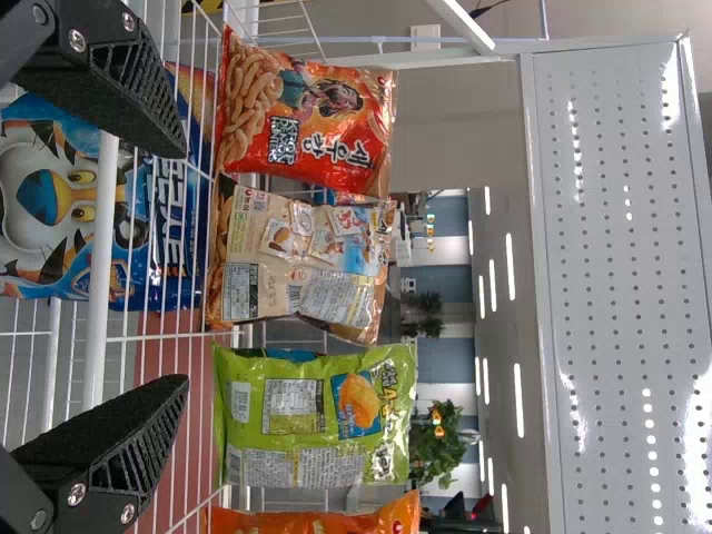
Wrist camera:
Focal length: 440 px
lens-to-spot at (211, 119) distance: 0.491m
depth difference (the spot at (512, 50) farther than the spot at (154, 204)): 0.074m
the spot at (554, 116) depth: 0.507m
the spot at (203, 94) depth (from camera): 0.481m
